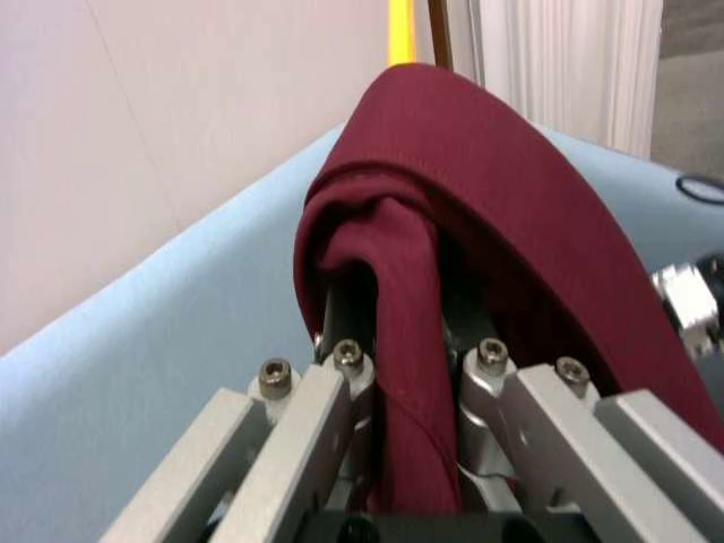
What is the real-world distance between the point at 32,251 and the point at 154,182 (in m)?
0.187

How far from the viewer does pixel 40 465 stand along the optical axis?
1.520ft

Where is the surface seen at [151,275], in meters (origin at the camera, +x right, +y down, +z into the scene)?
(-0.314, 0.003, 0.555)

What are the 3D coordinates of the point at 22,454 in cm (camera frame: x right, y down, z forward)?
(-41.9, 17.0, 45.7)

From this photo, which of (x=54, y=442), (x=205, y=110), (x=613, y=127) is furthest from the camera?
(x=613, y=127)

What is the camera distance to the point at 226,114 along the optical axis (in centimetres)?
71.3

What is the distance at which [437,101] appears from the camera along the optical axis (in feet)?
0.394

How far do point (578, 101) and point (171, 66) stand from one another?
1.142 metres

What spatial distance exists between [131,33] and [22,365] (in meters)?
0.407

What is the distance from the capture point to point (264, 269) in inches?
24.62

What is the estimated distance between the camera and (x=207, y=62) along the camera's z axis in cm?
68.0

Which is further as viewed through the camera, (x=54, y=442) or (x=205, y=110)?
(x=205, y=110)

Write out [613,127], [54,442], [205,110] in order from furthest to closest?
[613,127] > [205,110] > [54,442]

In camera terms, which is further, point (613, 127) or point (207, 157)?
point (613, 127)

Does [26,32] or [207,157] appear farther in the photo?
[207,157]

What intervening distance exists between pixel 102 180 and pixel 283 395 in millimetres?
645

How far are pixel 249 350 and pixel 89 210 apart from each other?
29.8cm

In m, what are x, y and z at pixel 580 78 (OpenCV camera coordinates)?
(0.677, -0.443, 1.111)

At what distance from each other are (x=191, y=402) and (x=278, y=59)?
0.540 metres

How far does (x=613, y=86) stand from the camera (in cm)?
102.9

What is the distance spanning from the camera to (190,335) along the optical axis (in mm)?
559

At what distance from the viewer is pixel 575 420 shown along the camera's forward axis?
7.1 centimetres

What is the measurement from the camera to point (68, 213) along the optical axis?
55.7 centimetres
